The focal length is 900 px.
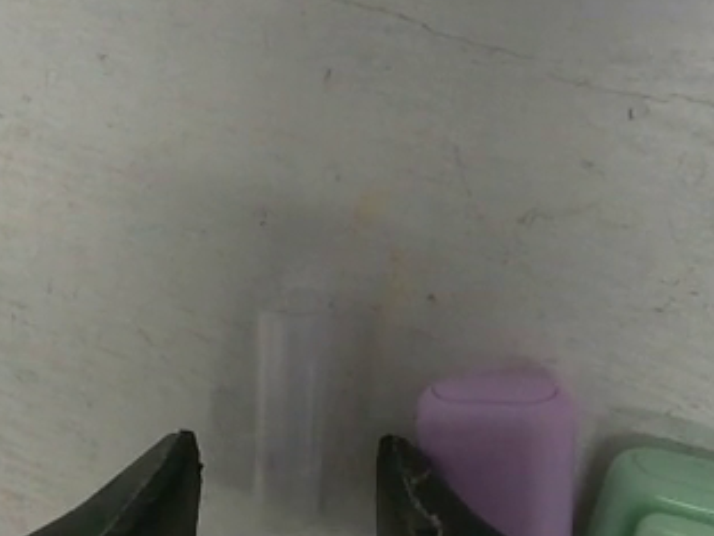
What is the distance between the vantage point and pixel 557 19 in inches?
5.15

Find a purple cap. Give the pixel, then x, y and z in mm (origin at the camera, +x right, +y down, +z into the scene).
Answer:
(496, 450), at (21, 27, 132)

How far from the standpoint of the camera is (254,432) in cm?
15.8

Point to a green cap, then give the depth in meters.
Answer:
(669, 525), 0.128 meters

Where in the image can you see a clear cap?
(295, 398)

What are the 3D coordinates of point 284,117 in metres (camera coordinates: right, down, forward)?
(-0.012, -0.023, 0.143)

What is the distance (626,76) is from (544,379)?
0.047 m

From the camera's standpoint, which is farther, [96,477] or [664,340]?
[96,477]

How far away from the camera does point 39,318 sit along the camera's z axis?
0.531 ft

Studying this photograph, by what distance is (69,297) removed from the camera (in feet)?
0.522

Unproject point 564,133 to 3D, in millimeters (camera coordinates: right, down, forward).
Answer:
(30, -19, 134)

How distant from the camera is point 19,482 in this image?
173 millimetres

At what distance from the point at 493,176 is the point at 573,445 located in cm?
4.3

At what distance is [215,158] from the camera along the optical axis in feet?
0.481

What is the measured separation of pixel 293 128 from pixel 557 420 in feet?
0.199

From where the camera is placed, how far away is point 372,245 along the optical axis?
0.475ft

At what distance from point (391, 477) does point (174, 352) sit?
0.172 feet

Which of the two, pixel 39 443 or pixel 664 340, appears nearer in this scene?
pixel 664 340

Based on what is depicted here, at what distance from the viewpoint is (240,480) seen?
0.530 ft
